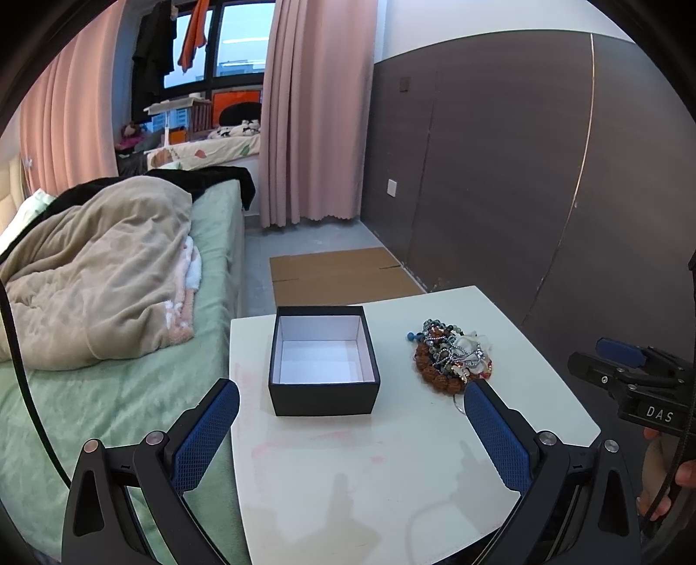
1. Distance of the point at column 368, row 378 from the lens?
Estimated at 27.6 centimeters.
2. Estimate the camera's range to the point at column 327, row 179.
160.3 centimeters, roughly.
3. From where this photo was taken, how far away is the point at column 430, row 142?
Roughly 100.0 centimeters from the viewpoint.
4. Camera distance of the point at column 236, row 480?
It's about 19.4 centimeters away.
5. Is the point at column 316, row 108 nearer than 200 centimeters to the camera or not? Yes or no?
yes
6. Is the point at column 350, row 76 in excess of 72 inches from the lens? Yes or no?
no
